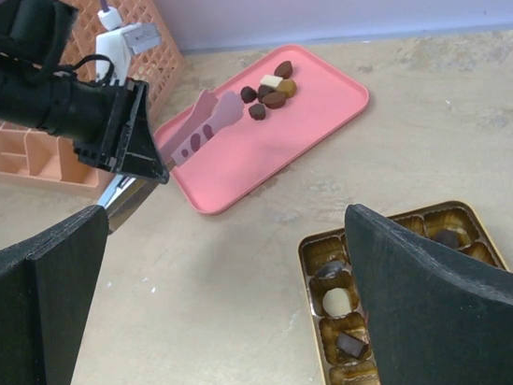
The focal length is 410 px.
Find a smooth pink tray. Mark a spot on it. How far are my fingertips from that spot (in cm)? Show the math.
Where the fingertips would meet: pixel (224, 213), depth ≈ 15.0 cm
Smooth pink tray: pixel (255, 146), depth ≈ 61.0 cm
Forward = object depth − fingertip depth = 61.0 − 15.0 = 46.0 cm
Right of the fingertips ≈ 4.1 cm
Down from the fingertips ≈ -5.3 cm
Straight-line distance = √(forward² + right² + down²) = √(46.0² + 4.1² + (-5.3)²) = 46.5 cm
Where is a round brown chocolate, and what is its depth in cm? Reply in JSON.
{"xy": [258, 108], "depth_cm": 63.5}
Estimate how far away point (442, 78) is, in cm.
57.1
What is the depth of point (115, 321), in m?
0.518
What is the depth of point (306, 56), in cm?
68.6
